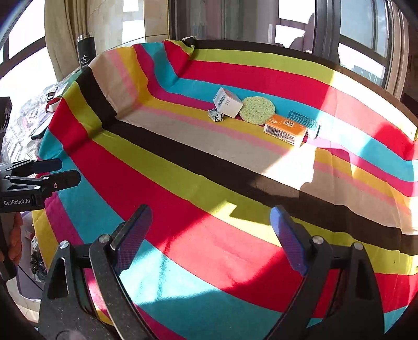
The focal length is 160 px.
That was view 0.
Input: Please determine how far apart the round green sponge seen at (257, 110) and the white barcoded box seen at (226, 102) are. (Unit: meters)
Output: 0.067 meters
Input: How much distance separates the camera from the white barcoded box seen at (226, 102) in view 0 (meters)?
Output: 0.298 meters
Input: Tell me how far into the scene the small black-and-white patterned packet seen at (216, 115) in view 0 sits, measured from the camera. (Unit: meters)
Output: 0.309 meters
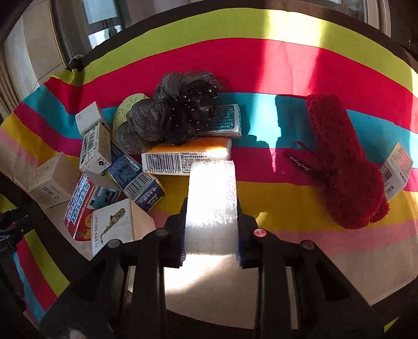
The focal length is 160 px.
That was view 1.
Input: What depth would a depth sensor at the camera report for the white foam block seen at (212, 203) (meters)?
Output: 0.096 meters
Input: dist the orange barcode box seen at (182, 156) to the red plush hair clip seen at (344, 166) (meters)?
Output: 0.126 meters
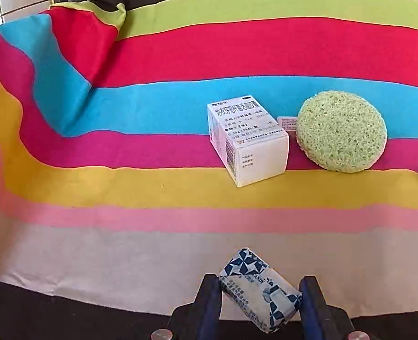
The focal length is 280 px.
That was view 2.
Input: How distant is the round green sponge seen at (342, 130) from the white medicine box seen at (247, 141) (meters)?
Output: 0.086 meters
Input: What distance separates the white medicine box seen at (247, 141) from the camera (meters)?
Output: 0.192 meters
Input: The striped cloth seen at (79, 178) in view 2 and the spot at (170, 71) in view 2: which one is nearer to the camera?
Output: the striped cloth seen at (79, 178) in view 2
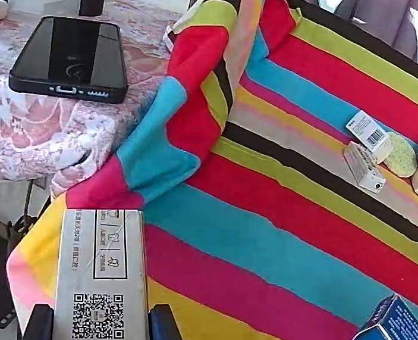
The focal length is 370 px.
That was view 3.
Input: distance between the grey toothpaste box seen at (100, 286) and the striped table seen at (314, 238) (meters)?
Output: 0.229 meters
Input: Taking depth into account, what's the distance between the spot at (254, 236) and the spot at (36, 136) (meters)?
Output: 0.173 meters
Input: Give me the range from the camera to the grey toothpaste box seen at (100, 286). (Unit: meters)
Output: 0.111 meters
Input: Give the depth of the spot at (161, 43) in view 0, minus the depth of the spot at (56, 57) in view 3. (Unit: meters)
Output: 0.107 meters
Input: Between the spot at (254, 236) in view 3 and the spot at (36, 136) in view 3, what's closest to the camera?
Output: the spot at (36, 136) in view 3
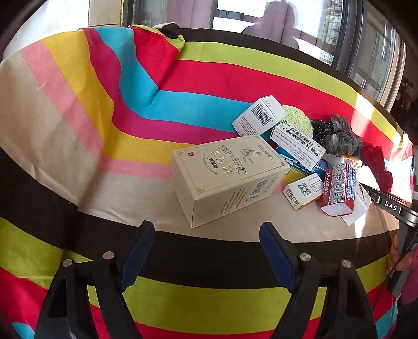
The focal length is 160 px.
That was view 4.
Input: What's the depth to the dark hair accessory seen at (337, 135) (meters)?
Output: 0.177 meters
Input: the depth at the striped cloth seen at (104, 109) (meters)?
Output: 0.141 meters
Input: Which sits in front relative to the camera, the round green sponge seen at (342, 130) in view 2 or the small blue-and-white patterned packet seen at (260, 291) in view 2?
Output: the small blue-and-white patterned packet
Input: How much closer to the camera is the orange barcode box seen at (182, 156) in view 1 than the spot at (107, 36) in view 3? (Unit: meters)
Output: 0.183 meters
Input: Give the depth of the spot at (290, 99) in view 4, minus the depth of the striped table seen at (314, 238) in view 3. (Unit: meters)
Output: -0.072 meters
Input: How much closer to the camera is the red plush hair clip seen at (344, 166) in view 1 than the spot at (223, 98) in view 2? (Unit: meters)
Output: 0.193 meters
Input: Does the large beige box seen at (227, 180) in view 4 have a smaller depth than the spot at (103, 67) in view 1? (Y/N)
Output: Y
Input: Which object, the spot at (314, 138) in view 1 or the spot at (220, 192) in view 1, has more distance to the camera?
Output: the spot at (314, 138) in view 1
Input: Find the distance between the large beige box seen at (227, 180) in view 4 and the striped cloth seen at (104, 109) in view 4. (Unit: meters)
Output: 0.153 meters
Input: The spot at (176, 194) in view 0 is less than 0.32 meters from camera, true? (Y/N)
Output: Y
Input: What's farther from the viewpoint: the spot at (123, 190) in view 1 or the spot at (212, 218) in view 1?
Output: the spot at (123, 190) in view 1
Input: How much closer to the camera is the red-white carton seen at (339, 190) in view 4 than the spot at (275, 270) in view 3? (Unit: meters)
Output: 0.115 meters
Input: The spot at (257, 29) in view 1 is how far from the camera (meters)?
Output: 0.125 meters
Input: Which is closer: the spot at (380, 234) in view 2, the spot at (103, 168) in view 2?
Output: the spot at (380, 234) in view 2
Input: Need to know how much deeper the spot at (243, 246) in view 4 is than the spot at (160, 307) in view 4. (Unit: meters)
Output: 0.042 meters
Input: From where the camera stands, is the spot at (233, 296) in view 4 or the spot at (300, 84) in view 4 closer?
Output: the spot at (233, 296) in view 4
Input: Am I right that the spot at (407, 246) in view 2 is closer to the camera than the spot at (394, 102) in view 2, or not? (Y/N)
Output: Y
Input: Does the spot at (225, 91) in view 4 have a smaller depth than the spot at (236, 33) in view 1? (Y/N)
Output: N
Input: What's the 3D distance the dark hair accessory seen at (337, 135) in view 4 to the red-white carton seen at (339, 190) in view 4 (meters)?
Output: 0.100 meters
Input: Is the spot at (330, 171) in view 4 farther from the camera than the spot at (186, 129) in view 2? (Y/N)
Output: N
